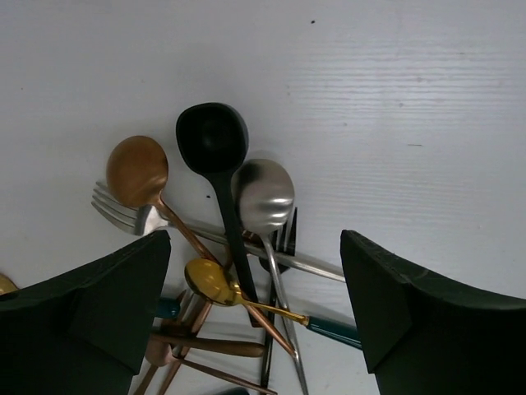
In a horizontally mirrored copy of this shot, the silver fork at (x=141, y=221) sits on which side of the silver spoon at (x=261, y=184), right or left?
=> right
If this photo were mirrored left to right, would the silver fork at (x=141, y=221) end up on the left half?
=> no
